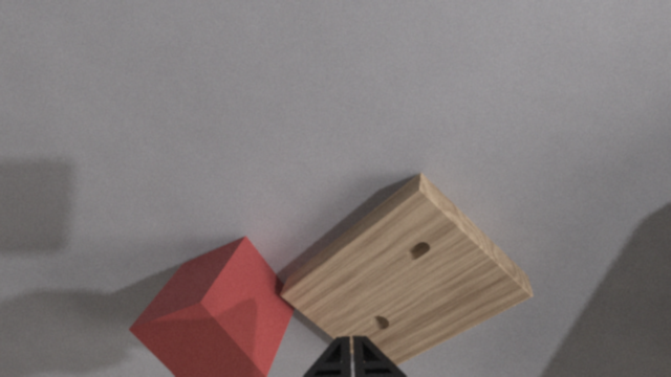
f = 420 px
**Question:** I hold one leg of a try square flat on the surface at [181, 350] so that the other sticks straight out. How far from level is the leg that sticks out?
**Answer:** About 90 degrees.

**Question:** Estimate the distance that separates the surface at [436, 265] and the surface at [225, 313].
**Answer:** About 3.0 inches.

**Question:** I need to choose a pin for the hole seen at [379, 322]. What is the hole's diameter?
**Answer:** About 0.3 inches.

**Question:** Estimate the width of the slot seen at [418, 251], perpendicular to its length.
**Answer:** About 0.2 inches.

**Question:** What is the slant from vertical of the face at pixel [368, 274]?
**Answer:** About 90 degrees.

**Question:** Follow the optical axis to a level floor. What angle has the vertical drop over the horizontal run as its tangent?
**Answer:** About 58 degrees.

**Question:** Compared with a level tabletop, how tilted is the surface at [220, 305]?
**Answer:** About 90 degrees.

